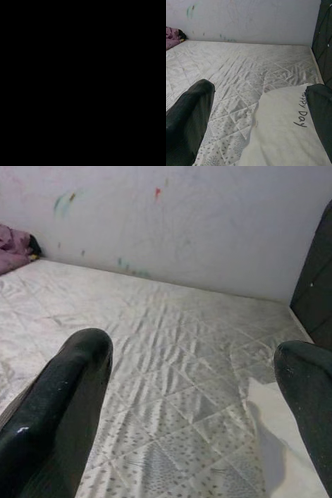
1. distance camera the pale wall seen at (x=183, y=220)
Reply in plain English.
Seen from the camera, the pale wall seen at (x=183, y=220) lies at a depth of 50.5 inches.
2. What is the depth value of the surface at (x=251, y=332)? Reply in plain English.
The camera is separated from the surface at (x=251, y=332) by 41.3 inches.
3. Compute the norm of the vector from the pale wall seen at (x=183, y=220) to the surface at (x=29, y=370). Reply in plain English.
The straight-line distance between the pale wall seen at (x=183, y=220) and the surface at (x=29, y=370) is 36.4 inches.
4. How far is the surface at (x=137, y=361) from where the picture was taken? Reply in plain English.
The surface at (x=137, y=361) has a depth from the camera of 31.5 inches.
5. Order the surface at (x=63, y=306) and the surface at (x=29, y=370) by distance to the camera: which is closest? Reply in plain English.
The nearer to the camera, of the surface at (x=63, y=306) and the surface at (x=29, y=370), is the surface at (x=29, y=370).
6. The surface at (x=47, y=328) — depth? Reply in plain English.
The picture puts the surface at (x=47, y=328) at a depth of 34.9 inches.
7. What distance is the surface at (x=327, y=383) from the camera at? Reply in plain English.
The z-distance from the camera to the surface at (x=327, y=383) is 2.8 inches.
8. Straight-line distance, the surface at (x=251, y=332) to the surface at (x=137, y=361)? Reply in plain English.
The Euclidean distance from the surface at (x=251, y=332) to the surface at (x=137, y=361) measures 18.7 inches.
